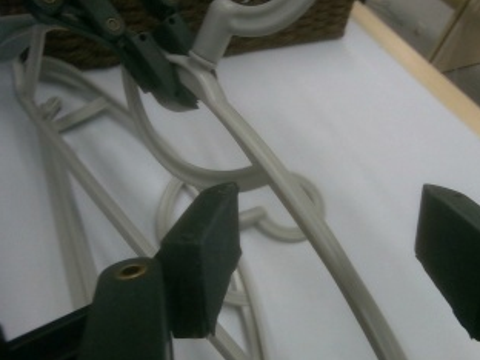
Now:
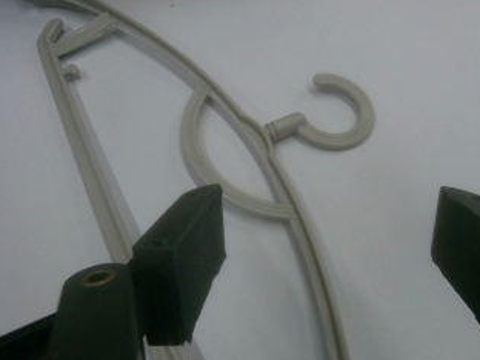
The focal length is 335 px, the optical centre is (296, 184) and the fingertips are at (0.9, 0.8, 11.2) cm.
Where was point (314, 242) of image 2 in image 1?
[261, 329]
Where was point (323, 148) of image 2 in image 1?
[279, 239]
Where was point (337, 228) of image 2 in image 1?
[282, 315]
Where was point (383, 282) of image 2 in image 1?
out of view
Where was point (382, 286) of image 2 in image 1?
out of view
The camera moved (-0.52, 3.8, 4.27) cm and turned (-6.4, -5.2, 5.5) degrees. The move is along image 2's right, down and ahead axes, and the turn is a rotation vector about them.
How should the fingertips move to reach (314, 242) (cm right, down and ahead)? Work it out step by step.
Match in image 1: (261, 329)
Lens distortion: small
Without the rotation = (261, 329) rotated by (6.4, 5.2, -5.5) degrees = (304, 287)
Shift in y = 287 - 242 = 45 px
Pixels from centre = 287 - 184 = 103 px
Depth = (focal length * move down - pixels from centre * move ahead) / shift = (335 * 3.8 - 103 * 4.27) / 45 = (1273 - 439.81) / 45 = 833.19 / 45 = 18.5 cm
Right of the camera = (x - centre x) * depth / focal length = (314 - 296) * 18.5 / 335 = 1.0 cm
Down from the camera = (y - centre y) * depth / focal length = (242 - 184) * 18.5 / 335 = 3.2 cm
Offset = (right, down, depth) - fingertips = (1.0, 3.2, 18.5) - (0.9, 0.8, 11.2) = (0.1, 2.4, 7.3) cm
If I closed now, would that point be between the fingertips? no
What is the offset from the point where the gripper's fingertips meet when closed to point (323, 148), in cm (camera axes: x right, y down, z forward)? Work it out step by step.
Match in image 1: (279, 239)
Lens distortion: small
Without the rotation = (279, 239) rotated by (6.4, 5.2, -5.5) degrees = (313, 201)
Shift in y = 201 - 148 = 53 px
Pixels from centre = 201 - 184 = 17 px
Depth = (focal length * move down - pixels from centre * move ahead) / shift = (335 * 3.8 - 17 * 4.27) / 53 = (1273 - 72.59) / 53 = 1200.41 / 53 = 22.6 cm
Right of the camera = (x - centre x) * depth / focal length = (323 - 296) * 22.6 / 335 = 1.8 cm
Down from the camera = (y - centre y) * depth / focal length = (148 - 184) * 22.6 / 335 = -2.4 cm
Offset = (right, down, depth) - fingertips = (1.8, -2.4, 22.6) - (0.9, 0.8, 11.2) = (0.9, -3.2, 11.4) cm
If I closed now, would that point be between the fingertips? no
